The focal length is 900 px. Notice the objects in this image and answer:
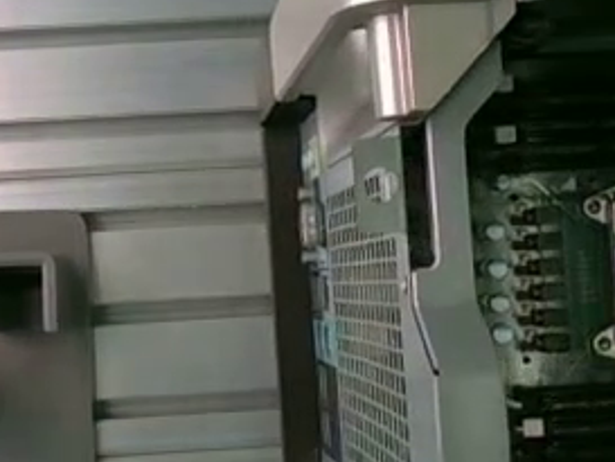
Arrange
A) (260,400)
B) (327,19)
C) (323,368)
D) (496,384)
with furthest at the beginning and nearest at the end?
(260,400)
(323,368)
(327,19)
(496,384)

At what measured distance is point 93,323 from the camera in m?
0.368

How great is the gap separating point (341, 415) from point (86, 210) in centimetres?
13.8

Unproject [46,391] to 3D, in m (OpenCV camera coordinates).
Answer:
(-0.108, 0.066, 0.358)

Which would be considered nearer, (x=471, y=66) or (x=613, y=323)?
(x=471, y=66)

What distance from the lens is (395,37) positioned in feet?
0.745

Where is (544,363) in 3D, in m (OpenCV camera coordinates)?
(0.095, 0.054, 0.380)

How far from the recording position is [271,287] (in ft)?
1.194

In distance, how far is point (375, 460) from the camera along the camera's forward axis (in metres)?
0.279

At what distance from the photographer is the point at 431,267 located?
0.234m

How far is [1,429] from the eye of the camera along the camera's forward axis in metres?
0.353

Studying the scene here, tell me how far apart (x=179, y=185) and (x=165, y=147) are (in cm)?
1.7

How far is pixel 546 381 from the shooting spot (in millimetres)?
379

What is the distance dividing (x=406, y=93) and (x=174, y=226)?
174 mm

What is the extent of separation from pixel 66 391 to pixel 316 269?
0.115 metres

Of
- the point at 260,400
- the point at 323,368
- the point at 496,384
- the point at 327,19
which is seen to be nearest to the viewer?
the point at 496,384

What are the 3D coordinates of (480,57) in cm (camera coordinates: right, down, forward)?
(4.2, -4.3, 23.2)

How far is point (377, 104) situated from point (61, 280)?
178 mm

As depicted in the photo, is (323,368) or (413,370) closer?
(413,370)

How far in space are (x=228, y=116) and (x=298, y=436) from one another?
13.7 cm

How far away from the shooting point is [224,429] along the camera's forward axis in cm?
37.5

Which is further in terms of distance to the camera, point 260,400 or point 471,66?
point 260,400

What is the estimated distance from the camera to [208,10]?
384mm
